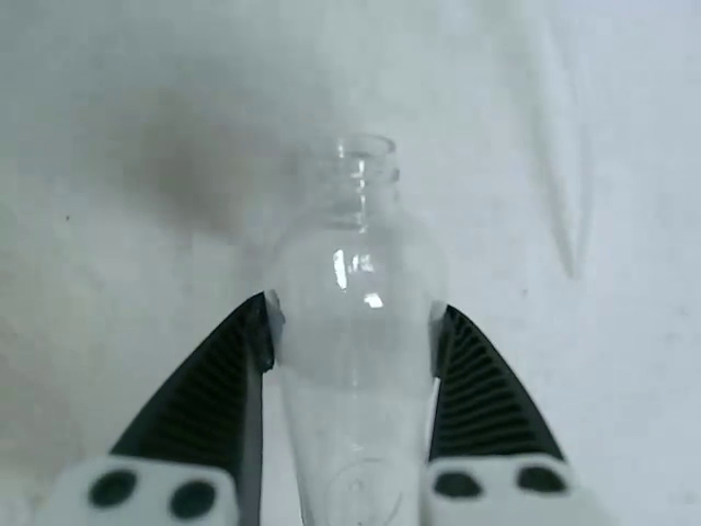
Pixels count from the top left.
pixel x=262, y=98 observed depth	4.6 in.
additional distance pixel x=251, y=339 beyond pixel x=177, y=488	1.9 in.
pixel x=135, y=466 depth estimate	3.0 in.
